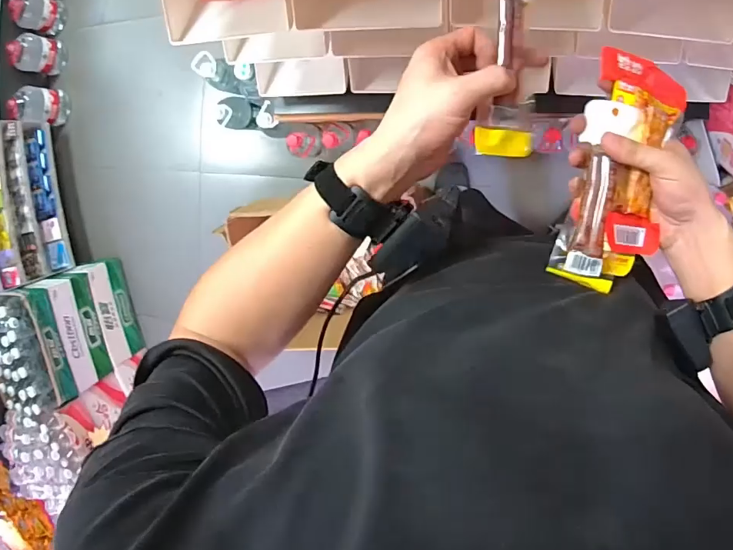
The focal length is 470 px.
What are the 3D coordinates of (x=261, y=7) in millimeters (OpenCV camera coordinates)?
(-182, -395, 634)

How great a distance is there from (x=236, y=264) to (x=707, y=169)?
1231 millimetres

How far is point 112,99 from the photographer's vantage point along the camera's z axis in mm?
1518

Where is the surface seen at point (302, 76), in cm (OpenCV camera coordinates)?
(-15.3, -42.1, 96.3)

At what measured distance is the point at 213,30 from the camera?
0.635 metres

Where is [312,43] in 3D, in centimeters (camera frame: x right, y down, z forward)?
(-11.4, -41.0, 78.5)

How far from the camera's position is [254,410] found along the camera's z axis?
0.316 metres

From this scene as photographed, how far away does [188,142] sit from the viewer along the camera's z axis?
146.3cm

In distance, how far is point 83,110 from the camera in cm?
155.7

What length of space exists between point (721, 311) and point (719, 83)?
76.9cm

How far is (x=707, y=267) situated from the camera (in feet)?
1.086

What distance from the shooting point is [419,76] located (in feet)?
1.068

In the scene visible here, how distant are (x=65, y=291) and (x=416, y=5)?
4.587 feet

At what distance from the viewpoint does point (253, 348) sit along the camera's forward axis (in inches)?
15.50

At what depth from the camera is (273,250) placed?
355 mm
